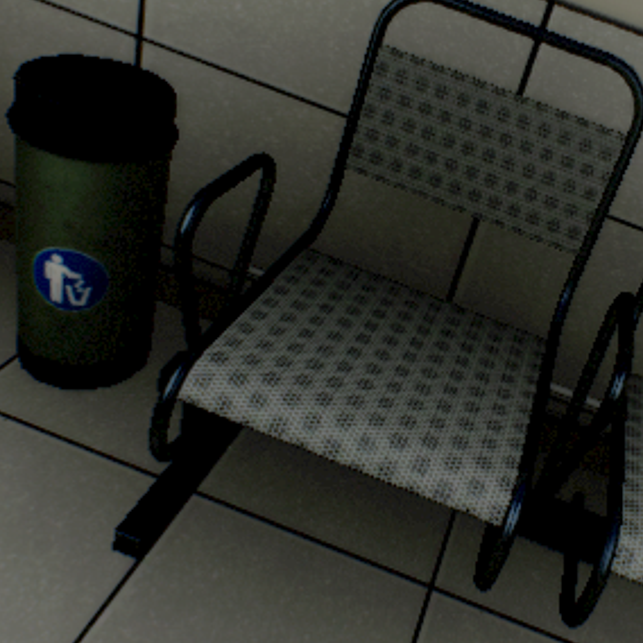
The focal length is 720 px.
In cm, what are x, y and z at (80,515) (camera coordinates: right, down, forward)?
(-41, 34, 146)

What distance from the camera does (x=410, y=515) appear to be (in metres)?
1.56

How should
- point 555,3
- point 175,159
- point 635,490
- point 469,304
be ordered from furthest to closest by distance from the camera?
point 175,159 → point 469,304 → point 555,3 → point 635,490

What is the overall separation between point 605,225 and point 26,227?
113cm

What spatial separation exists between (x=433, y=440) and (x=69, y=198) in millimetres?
803

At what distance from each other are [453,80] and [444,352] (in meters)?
0.52

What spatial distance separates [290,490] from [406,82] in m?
0.86

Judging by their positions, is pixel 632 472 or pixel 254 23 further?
pixel 254 23

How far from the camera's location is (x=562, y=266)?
1.51 meters

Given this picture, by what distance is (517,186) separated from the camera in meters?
1.35

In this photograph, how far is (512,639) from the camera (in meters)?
1.36

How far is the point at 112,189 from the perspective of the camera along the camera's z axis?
4.64ft

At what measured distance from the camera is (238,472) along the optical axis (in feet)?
5.20

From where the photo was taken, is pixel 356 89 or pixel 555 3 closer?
pixel 555 3

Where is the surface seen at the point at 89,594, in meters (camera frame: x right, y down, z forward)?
(-0.36, 0.44, 1.35)

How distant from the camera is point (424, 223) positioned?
1.59m

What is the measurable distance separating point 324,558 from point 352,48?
1.00m

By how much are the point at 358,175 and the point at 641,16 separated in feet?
2.23

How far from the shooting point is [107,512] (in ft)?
4.83

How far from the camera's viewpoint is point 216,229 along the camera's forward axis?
182 centimetres

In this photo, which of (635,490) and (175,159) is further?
(175,159)

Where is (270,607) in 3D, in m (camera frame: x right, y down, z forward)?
(-0.07, 0.49, 1.36)

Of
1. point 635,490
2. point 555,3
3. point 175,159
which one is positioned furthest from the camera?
point 175,159
